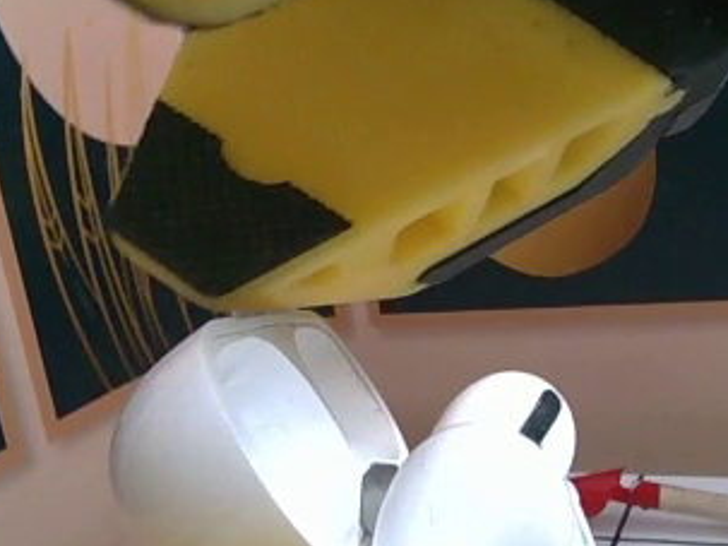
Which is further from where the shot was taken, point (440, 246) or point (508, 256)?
point (508, 256)

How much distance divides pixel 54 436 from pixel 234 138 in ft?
1.91

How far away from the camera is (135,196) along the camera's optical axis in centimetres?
9.3

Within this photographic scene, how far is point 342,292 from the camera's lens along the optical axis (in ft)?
0.34

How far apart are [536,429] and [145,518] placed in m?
0.04

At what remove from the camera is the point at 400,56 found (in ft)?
0.34

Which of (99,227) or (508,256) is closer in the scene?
(99,227)

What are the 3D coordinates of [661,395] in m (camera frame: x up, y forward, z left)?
(-0.093, 0.704, -0.227)

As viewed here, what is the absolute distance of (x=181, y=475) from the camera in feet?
0.24

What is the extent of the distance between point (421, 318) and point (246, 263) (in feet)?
2.29

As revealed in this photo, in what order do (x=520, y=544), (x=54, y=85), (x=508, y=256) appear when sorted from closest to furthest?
(x=520, y=544) < (x=54, y=85) < (x=508, y=256)

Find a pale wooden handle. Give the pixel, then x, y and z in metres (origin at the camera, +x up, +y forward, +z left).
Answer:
[688, 499], at (-0.140, 0.567, -0.201)

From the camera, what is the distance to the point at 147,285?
727 millimetres

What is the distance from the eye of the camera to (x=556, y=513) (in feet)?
0.24

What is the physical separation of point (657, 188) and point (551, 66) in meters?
0.60

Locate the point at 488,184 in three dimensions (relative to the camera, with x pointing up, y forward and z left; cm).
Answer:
(1.0, 10.5, -1.4)

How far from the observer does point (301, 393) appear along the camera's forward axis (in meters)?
0.08

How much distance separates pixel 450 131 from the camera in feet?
0.33
